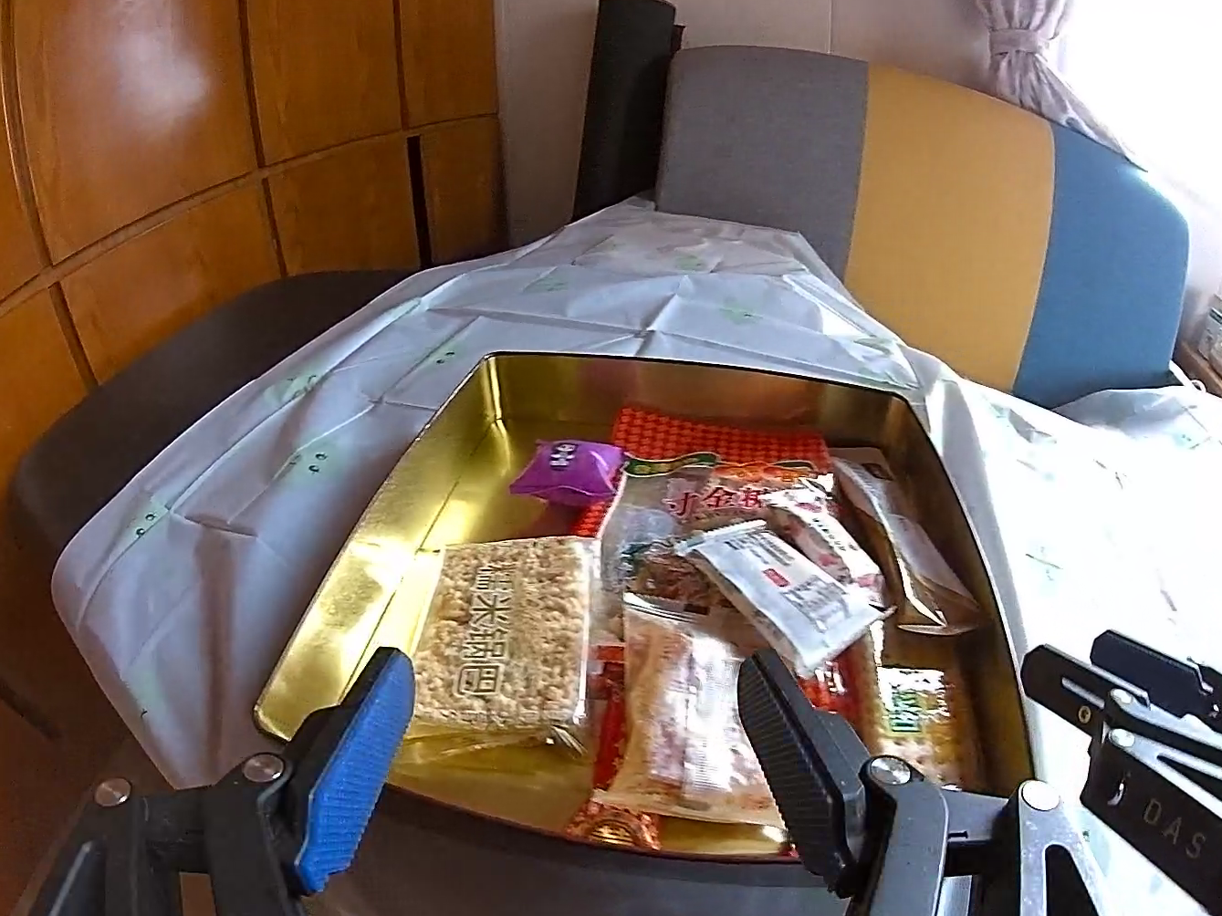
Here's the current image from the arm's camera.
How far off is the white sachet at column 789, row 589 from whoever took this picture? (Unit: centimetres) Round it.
Somewhere near 20 centimetres.
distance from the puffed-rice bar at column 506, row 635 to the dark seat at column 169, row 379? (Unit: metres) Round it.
I'd say 0.54 metres.
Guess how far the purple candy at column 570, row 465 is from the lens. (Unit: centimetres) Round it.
29 centimetres, roughly.
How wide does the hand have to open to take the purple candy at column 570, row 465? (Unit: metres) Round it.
Best guess: 0.05 metres.
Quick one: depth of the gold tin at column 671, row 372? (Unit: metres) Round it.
Its depth is about 0.34 metres.
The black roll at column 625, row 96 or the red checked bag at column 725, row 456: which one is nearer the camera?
The red checked bag, it seems.
